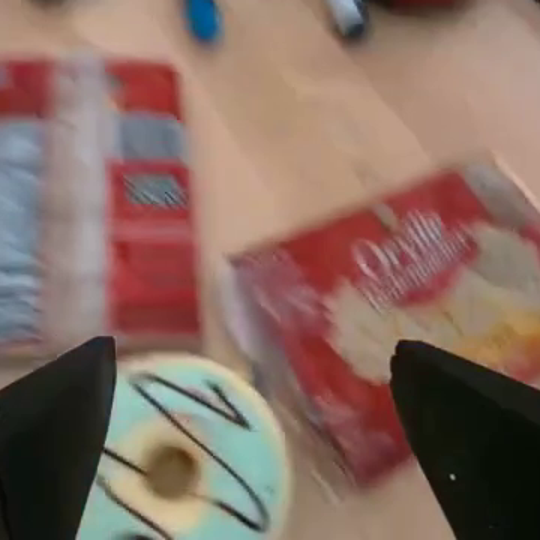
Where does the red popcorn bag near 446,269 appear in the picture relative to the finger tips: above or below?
Above.
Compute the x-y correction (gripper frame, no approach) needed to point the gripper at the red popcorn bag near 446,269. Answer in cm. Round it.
Right 10 centimetres and down 2 centimetres.
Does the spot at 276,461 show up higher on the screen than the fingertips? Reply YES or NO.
NO.
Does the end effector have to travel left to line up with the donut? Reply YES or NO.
YES.
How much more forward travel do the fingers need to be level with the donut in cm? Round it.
3 centimetres.
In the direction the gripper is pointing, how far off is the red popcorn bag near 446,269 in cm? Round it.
11 centimetres.
